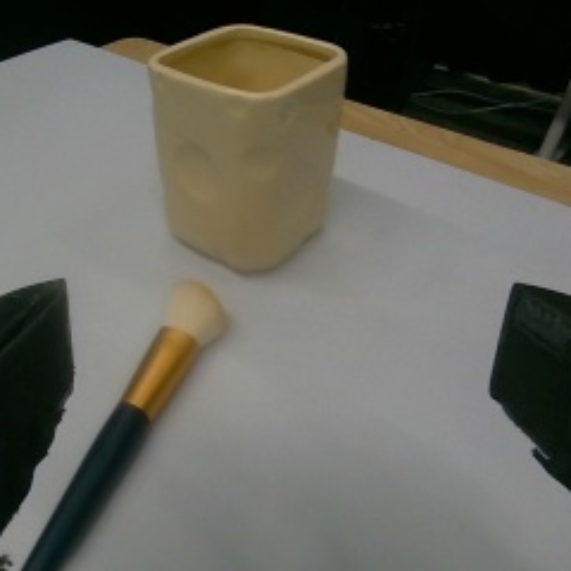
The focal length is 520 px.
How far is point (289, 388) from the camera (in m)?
0.246
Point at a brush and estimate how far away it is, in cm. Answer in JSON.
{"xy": [136, 403], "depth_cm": 22.3}
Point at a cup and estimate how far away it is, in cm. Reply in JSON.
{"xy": [251, 143], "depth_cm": 23.9}
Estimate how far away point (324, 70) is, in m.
0.247
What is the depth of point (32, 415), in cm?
7.7
